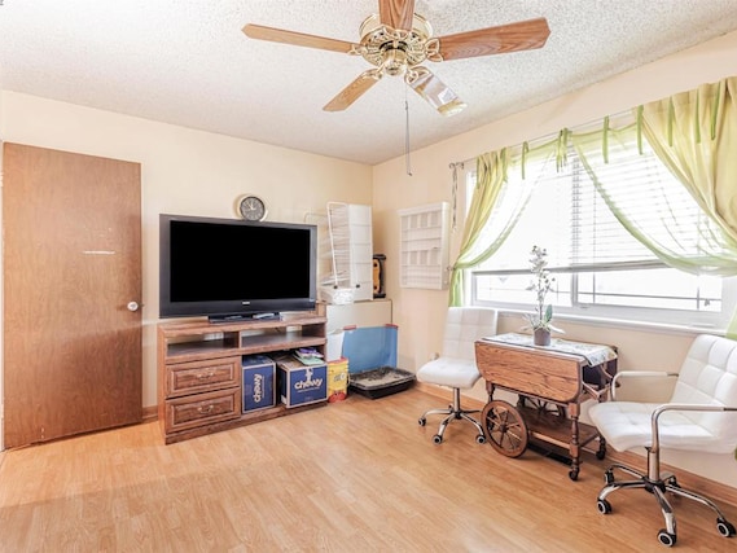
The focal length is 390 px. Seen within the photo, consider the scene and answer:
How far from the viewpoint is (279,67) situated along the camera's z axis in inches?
94.8

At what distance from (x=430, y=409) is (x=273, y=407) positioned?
134cm

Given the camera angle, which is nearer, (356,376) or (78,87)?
(78,87)

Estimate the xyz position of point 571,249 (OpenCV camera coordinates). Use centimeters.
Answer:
(147, -20, 272)

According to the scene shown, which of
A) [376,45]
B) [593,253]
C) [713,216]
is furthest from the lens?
[593,253]

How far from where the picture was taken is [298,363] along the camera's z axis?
3.47 m

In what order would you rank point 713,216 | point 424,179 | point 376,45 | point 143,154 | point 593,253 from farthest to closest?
point 424,179 > point 143,154 > point 593,253 > point 713,216 > point 376,45

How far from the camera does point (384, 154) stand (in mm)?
4176

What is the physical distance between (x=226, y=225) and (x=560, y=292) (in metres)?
2.67

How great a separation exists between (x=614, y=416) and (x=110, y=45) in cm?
339

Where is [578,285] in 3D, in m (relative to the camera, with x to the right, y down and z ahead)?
(1.50, 0.06, 2.69)

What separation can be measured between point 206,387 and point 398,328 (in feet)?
6.59

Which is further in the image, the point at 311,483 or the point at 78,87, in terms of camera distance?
the point at 78,87

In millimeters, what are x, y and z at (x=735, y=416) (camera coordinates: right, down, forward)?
(1665, 635, 1683)

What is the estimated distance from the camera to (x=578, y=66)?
2313mm

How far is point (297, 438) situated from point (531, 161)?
8.97 feet

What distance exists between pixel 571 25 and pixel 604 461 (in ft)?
8.37

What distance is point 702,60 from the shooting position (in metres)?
2.05

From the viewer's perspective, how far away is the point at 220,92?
2.75 m

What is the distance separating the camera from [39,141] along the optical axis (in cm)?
291

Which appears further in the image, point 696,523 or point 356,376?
point 356,376

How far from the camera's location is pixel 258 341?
344 centimetres

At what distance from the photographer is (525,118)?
117 inches
